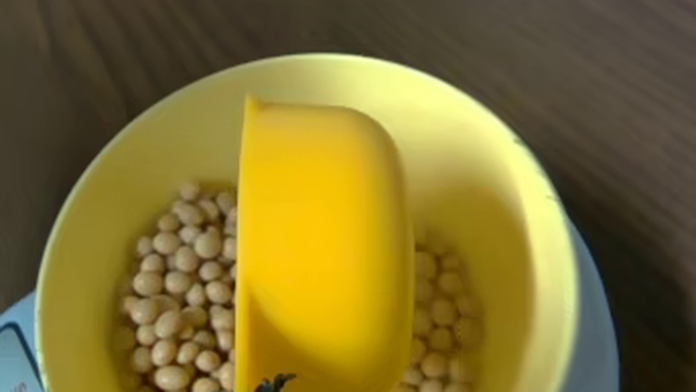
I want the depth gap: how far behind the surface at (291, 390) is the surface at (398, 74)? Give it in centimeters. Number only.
6.4

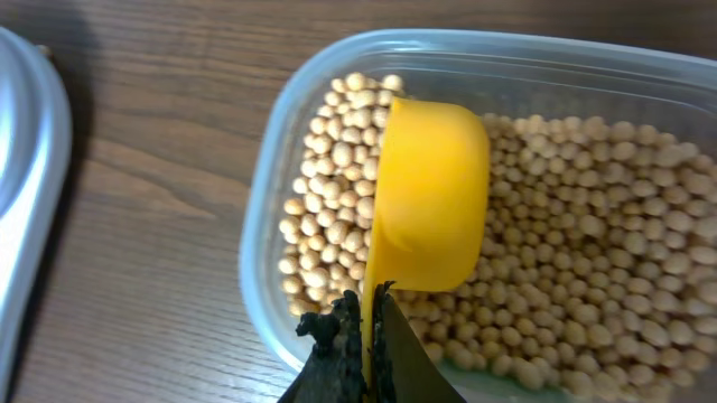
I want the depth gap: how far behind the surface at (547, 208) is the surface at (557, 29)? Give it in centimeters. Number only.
4.9

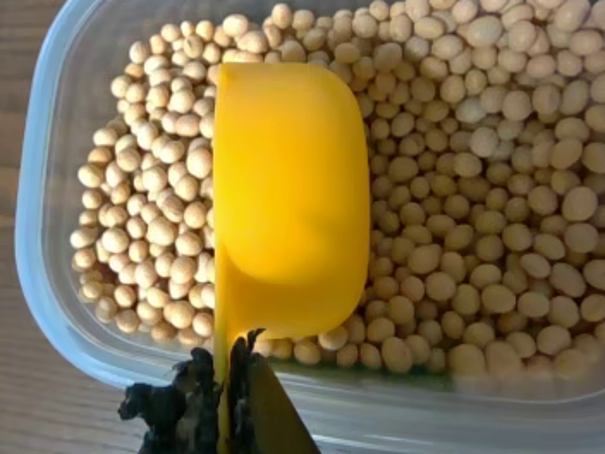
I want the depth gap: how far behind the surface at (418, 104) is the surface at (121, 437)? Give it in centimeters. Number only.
5.6

